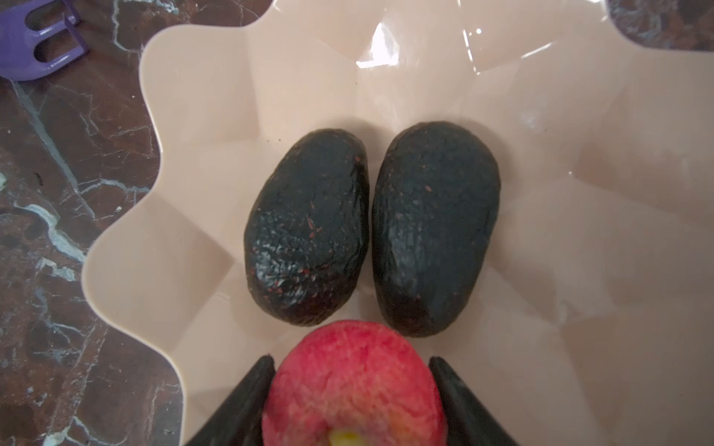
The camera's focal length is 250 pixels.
How far is the bowl at pixel x=193, y=154 in front of your fingers, counting only the gripper's forward direction? 6.9 centimeters
How much do the fingers need to go left or right to get in line with the bowl at pixel x=193, y=154? 7.7 centimeters to the left
Based on the wrist camera, what up or down move of the end effector aligns it with the bowl at pixel x=193, y=154? 5.9 centimeters up
How far is the red apple at pixel x=355, y=382 from my fingertips? 2.5 centimeters
